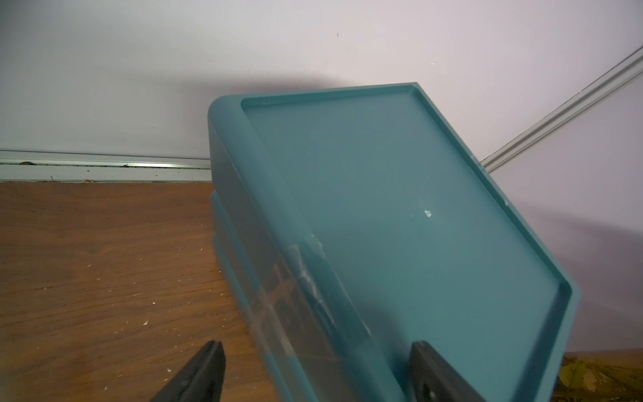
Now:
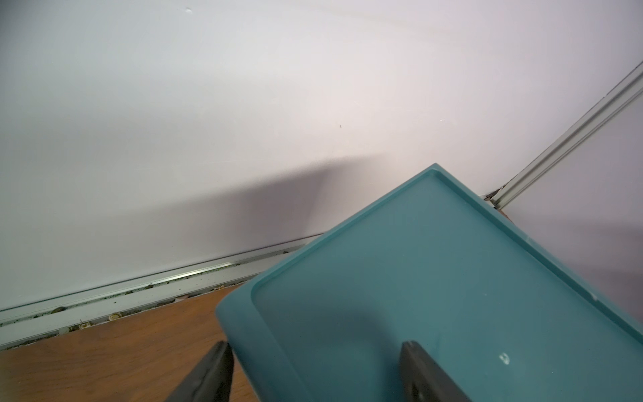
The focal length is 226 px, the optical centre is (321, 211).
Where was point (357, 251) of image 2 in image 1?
[328, 109]
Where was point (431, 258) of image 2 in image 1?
[387, 136]
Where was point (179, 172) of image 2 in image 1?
[172, 33]
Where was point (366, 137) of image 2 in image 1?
[358, 59]
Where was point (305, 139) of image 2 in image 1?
[301, 39]
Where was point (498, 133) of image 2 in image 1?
[477, 101]
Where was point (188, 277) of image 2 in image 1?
[165, 168]
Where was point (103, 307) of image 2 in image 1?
[76, 172]
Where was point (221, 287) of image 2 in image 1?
[198, 182]
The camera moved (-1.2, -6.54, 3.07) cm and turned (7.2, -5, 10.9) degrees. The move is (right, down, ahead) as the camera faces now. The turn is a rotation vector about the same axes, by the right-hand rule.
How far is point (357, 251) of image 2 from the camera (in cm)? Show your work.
Same point in image 1: (328, 109)
Lens distortion: small
Corrected for the turn = (328, 109) rotated by (-7.2, 5, -10.9) degrees = (331, 140)
Parallax in y = 140 − 251 = -111 px
Pixels from centre = 140 − 211 = -71 px
Depth = (focal length × move down − pixels from centre × move ahead) / parallax = (226 × (-6.54) − (-71) × 3.07) / (-111) = (-1478.04 − (-217.97)) / (-111) = -1260.07 / (-111) = 11.4 cm
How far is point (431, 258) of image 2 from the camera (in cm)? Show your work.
Same point in image 1: (387, 136)
Lens distortion: small
Corrected for the turn = (387, 136) rotated by (-7.2, 5, -10.9) degrees = (393, 152)
Parallax in y = 152 − 258 = -106 px
Pixels from centre = 152 − 211 = -59 px
Depth = (focal length × move down − pixels from centre × move ahead) / parallax = (226 × (-6.54) − (-59) × 3.07) / (-106) = (-1478.04 − (-181.13)) / (-106) = -1296.91 / (-106) = 12.2 cm
